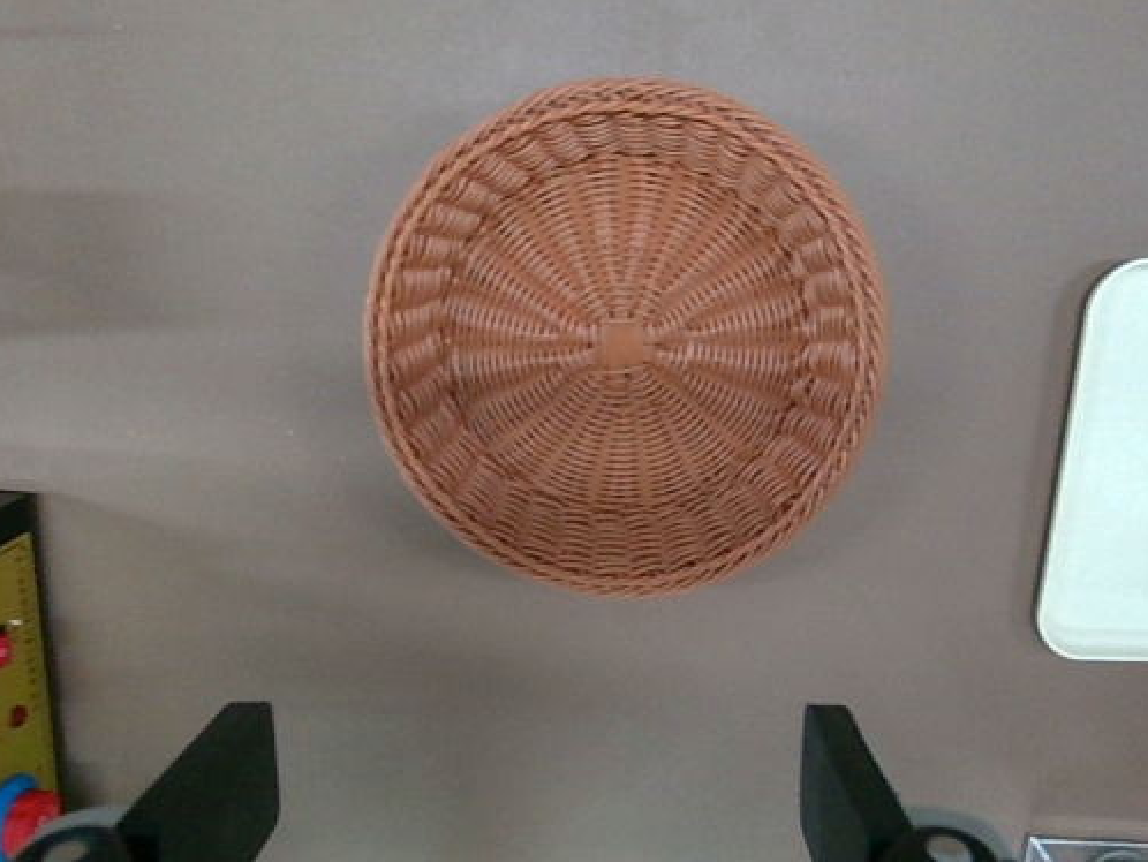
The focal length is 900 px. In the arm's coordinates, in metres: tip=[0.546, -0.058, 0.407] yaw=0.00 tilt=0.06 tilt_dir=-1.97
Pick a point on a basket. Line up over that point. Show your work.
Basket: at (625, 333)
Where the gripper would land: (603, 375)
Error right in the image ≈ 0.014 m
Error up in the image ≈ 0.025 m
Image right, in the arm's axes = (cos(yaw), sin(yaw)) = (cos(0.00), sin(0.00)) = (1.000, 0.000)
Image up, in the arm's axes = (-sin(yaw), cos(yaw)) = (0.000, 1.000)
Move = error right · image right + error up · image up = 0.014 · (1.000, 0.000) + 0.025 · (0.000, 1.000) = (0.014, 0.025) m
Target = tip + move = (0.546, -0.058) + (0.014, 0.025) = (0.560, -0.033) m
Distance to move = √(0.014² + 0.025²) = 0.029 m
Lined up before moving (within 0.02 m)? 0.029 ≥ 0.02, so no
